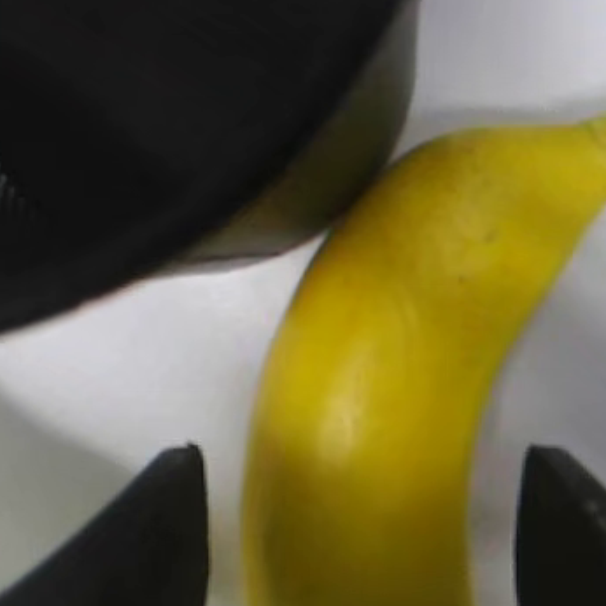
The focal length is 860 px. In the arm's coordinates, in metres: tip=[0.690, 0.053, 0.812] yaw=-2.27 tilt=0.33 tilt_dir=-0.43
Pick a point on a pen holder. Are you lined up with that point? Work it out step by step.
Pen holder: pixel (46, 81)
Spot straight below the gripper: (361, 530)
Gap right in the picture ≈ -0.057 m
Gap up in the picture ≈ 0.067 m
Picture right, in the arm's axes = (cos(yaw), sin(yaw)) = (cos(-2.27), sin(-2.27)) = (-0.644, -0.765)
Picture up, in the arm's axes = (-sin(yaw), cos(yaw)) = (0.765, -0.644)
Move = gap right × picture right + gap up × picture up = -0.057 × (-0.644, -0.765) + 0.067 × (0.765, -0.644) = (0.088, 0.000) m
Target = tip + move = (0.690, 0.053) + (0.088, 0.000) = (0.778, 0.053) m
Distance to move = √(0.088² + 0.000²) = 0.088 m
Lined up (within 0.02 m)? 0.088 ≥ 0.02, so no
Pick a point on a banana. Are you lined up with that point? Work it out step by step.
Banana: pixel (396, 380)
Spot straight below the gripper: (361, 530)
Gap right in the picture ≈ 0.005 m
Gap up in the picture ≈ 0.019 m
Picture right, in the arm's axes = (cos(yaw), sin(yaw)) = (cos(-2.27), sin(-2.27)) = (-0.644, -0.765)
Picture up, in the arm's axes = (-sin(yaw), cos(yaw)) = (0.765, -0.644)
Move = gap right × picture right + gap up × picture up = 0.005 × (-0.644, -0.765) + 0.019 × (0.765, -0.644) = (0.011, -0.016) m
Target = tip + move = (0.690, 0.053) + (0.011, -0.016) = (0.701, 0.037) m
Distance to move = √(0.011² + (-0.016)²) = 0.019 m
Lined up (within 0.02 m)? 0.019 < 0.02, so yes
